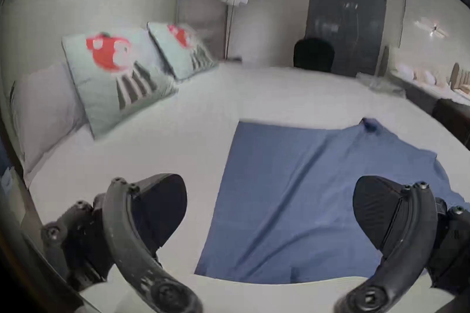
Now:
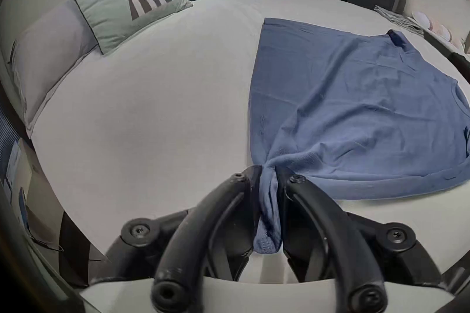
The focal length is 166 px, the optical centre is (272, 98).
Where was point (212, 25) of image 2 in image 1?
[191, 126]
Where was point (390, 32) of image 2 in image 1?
[363, 120]
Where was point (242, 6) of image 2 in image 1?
[222, 97]
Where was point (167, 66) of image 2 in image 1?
[149, 174]
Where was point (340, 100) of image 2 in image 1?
[291, 223]
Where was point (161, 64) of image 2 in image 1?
[145, 171]
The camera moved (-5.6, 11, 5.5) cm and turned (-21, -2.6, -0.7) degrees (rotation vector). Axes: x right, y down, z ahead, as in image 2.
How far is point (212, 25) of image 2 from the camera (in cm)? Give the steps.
In image 1: (191, 126)
Lens distortion: too large to triangulate
Depth by eye: about 40.6 cm
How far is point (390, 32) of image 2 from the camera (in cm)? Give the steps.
In image 1: (363, 120)
Lens distortion: too large to triangulate
Depth by eye: about 42.3 cm
